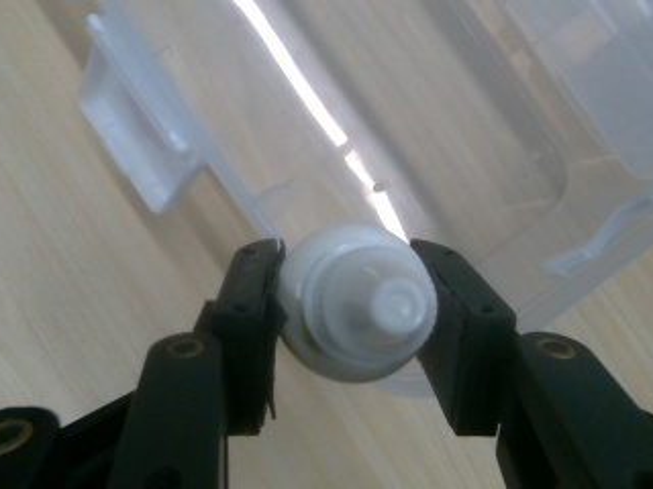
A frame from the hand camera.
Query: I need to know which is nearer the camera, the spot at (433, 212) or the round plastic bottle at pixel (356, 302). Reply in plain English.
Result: That's the round plastic bottle at pixel (356, 302).
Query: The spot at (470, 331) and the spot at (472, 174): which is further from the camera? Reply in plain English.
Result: My answer is the spot at (472, 174).
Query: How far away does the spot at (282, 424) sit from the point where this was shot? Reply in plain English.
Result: Roughly 25.7 cm from the viewpoint.
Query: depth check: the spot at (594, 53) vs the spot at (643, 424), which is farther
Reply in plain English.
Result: That would be the spot at (594, 53).
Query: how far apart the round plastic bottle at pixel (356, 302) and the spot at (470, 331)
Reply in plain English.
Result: Straight line: 2.0 cm.
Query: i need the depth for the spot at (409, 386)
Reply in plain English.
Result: 26.5 cm.
